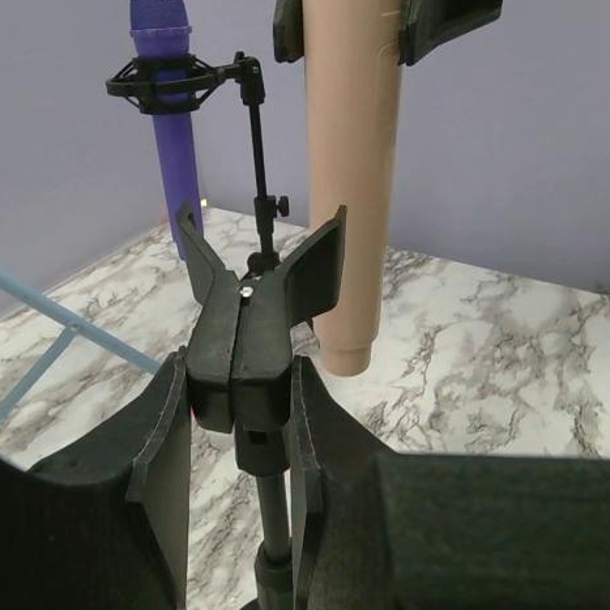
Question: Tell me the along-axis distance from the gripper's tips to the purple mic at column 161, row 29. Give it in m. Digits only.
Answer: 0.331

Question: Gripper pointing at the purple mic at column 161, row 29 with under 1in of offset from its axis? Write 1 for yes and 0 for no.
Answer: 0

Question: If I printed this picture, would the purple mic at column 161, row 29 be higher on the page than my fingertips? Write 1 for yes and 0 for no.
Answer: 1

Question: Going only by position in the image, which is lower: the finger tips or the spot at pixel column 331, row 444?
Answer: the spot at pixel column 331, row 444

